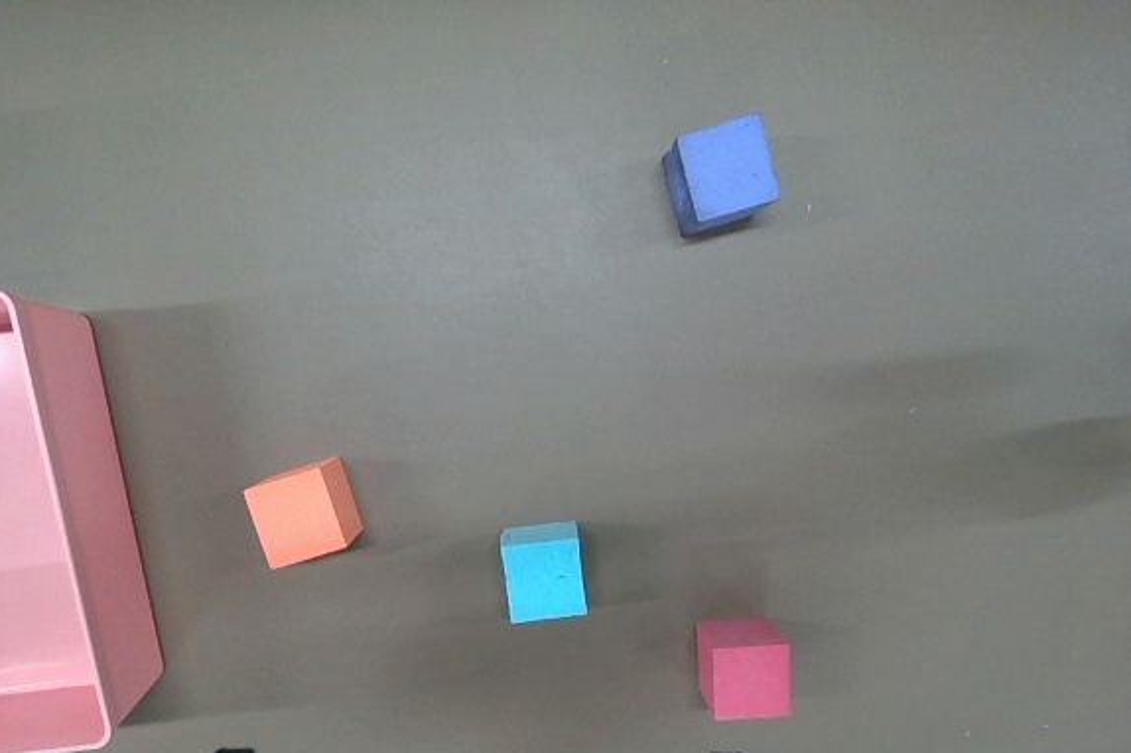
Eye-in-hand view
To be horizontally centred in the photo, the orange block at pixel column 306, row 517 would need to move right.
Horizontal move in the image needed to bring the pink bin at pixel column 26, row 629 to the orange block at pixel column 306, row 517: right.
the on-screen vertical direction for getting the blue block at pixel column 718, row 168 to the pink bin at pixel column 26, row 629 is down
